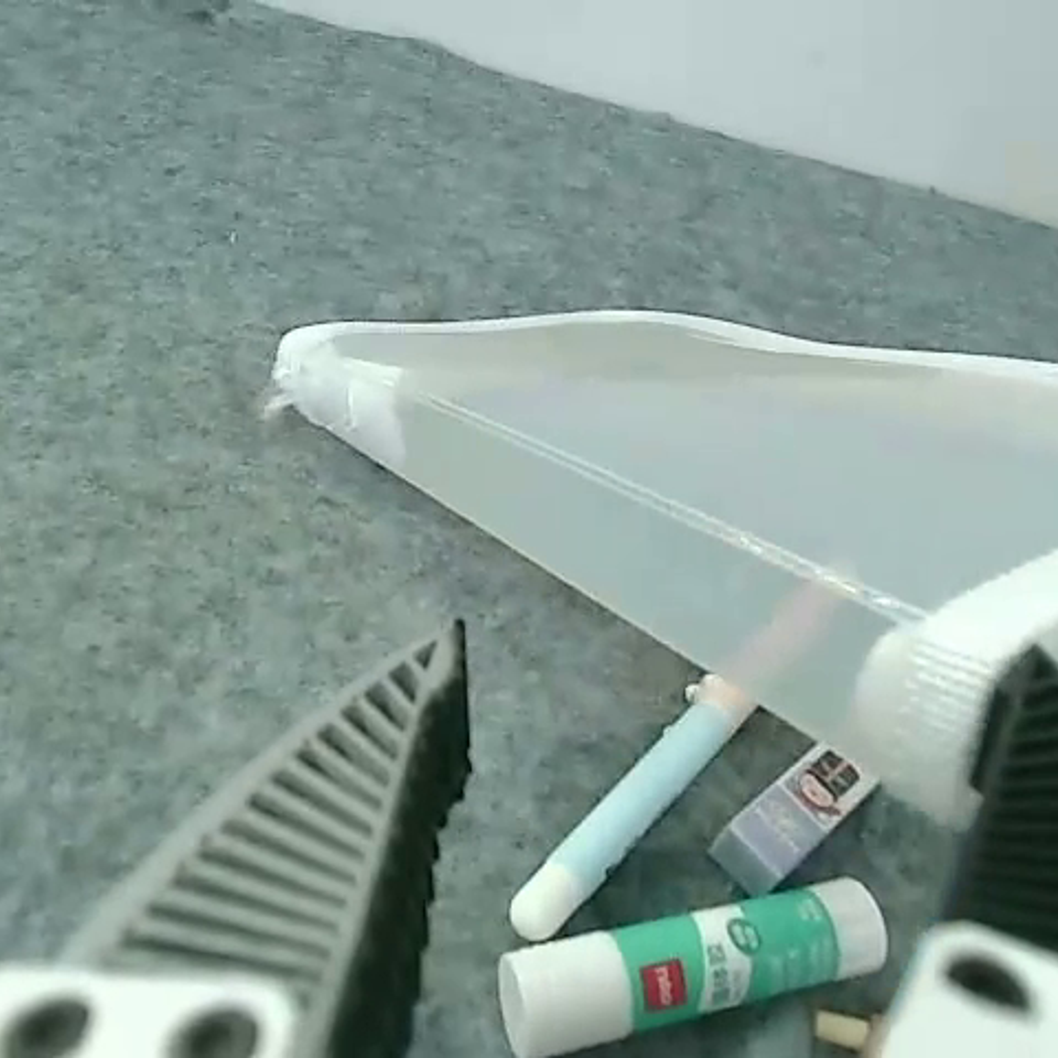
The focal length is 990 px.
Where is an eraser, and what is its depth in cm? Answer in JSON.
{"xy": [792, 812], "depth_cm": 21.8}
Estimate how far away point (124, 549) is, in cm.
23.6
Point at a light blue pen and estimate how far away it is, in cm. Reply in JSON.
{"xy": [638, 807], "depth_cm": 21.1}
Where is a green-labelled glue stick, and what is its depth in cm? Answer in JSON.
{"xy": [695, 962], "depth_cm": 18.9}
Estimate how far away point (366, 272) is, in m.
0.307
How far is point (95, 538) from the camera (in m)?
0.236
